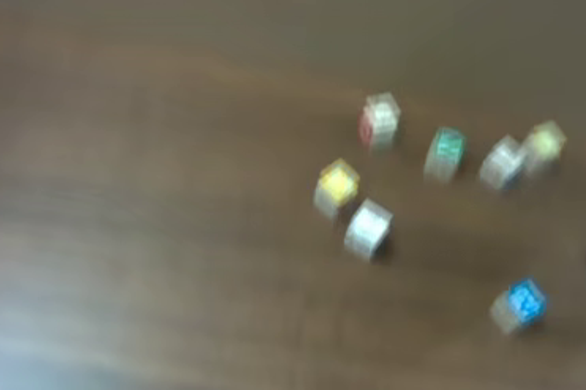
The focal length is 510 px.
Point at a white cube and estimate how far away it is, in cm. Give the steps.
Pixel: (367, 231)
Edge pixels: (351, 219), (385, 240)
Span in the image = √((385 − 351)² + (240 − 219)²) = 40 px
Physical span ≈ 3.6 cm
Distance = focal length × physical span / span in the image = 510 × 3.6 / 40 = 45.9 cm
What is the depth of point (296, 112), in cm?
56.7
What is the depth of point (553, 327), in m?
0.485
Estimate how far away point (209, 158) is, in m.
0.523
